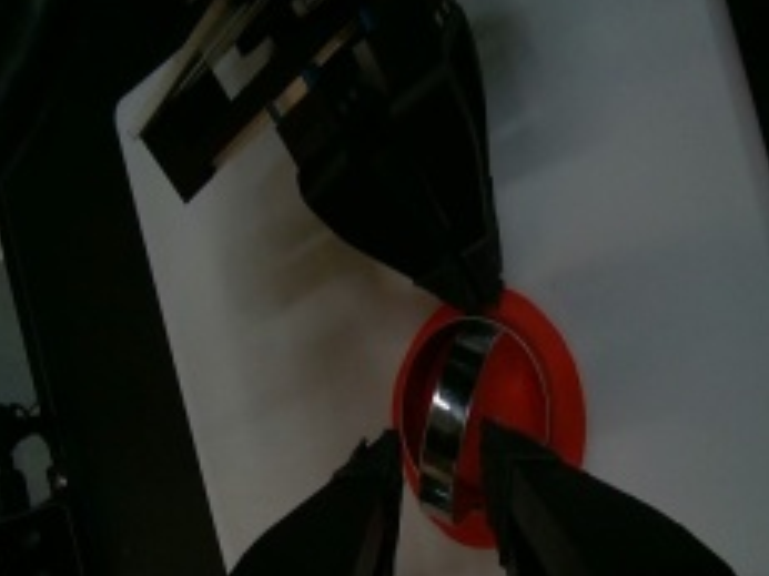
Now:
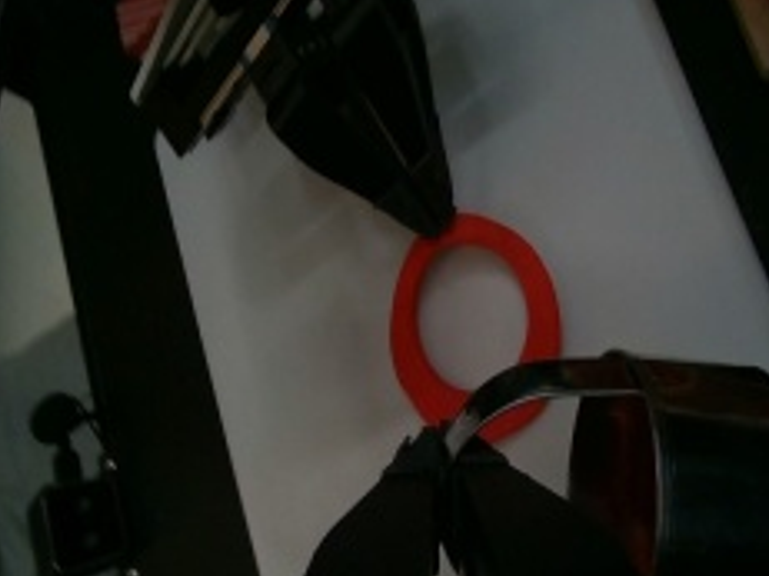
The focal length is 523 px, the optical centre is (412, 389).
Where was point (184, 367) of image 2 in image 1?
[152, 392]
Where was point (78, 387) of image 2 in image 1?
[19, 388]
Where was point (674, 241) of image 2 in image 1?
[732, 356]
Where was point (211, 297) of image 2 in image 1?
[185, 318]
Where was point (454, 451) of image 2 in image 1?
on the gripper
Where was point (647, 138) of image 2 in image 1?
[714, 233]
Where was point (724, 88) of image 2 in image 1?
out of view
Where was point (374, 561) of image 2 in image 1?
on the gripper
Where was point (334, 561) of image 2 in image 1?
on the gripper
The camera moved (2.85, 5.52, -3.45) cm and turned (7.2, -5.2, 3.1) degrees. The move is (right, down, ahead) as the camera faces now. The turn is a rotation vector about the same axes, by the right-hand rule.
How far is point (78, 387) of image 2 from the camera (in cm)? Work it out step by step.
Same point in image 1: (19, 388)
Lens distortion: small
Without the rotation = (19, 388) rotated by (-7.2, 5.2, -3.1) degrees = (88, 471)
Disparity in y = 471 - 387 = 84 px
Pixels from centre = 471 - 389 = 82 px
Depth = (focal length * move down - pixels from centre * move ahead) / disparity = (523 * 5.52 - 82 * (-3.45)) / 84 = (2886.96 - (-282.9)) / 84 = 3169.86 / 84 = 37.7 cm
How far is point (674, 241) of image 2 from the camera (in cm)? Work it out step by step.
Same point in image 1: (732, 356)
Lens distortion: small, but non-square pixels can throw off triangulation
Estimated depth ≈ 22.1 cm
